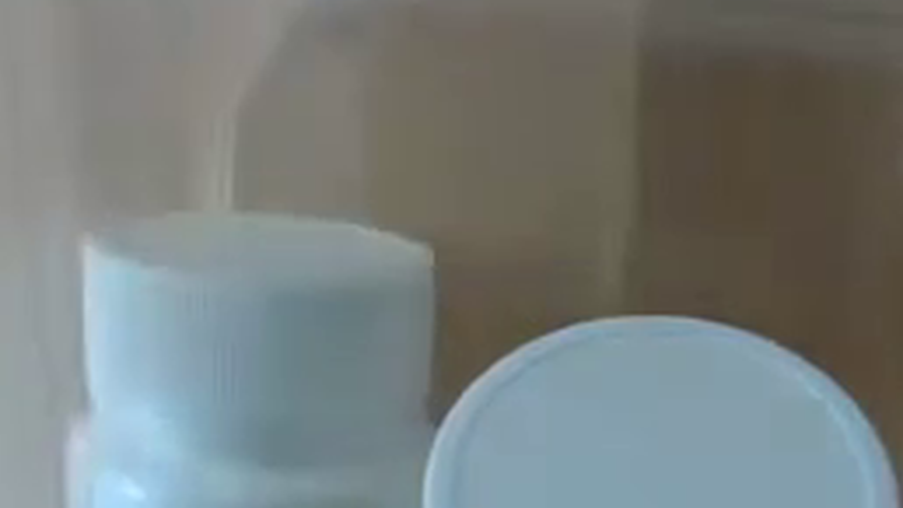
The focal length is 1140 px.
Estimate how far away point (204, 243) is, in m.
0.12
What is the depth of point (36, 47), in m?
0.14
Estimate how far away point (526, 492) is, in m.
0.09
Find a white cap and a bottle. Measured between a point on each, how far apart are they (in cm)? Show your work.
White cap: at (260, 310), depth ≈ 10.6 cm
Bottle: at (253, 432), depth ≈ 10.9 cm
Offset in the image plane ≈ 1.2 cm
Depth offset = 10.9 − 10.6 = 0.3 cm
Distance = √(offset in the image plane² + depth offset²) = √(1.2² + 0.3²) = 1.2 cm
